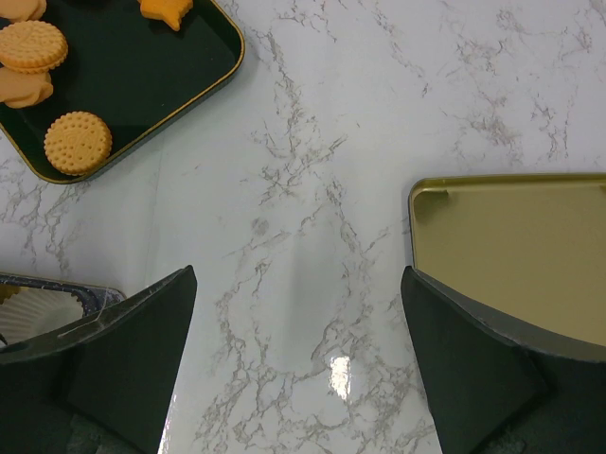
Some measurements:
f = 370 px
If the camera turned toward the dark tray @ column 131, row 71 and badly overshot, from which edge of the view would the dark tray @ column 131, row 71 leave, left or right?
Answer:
right
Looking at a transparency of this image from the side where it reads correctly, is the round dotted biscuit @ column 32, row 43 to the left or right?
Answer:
left
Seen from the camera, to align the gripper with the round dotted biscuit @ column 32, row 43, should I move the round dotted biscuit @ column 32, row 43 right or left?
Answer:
right
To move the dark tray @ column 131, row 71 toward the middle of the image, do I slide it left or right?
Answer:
right
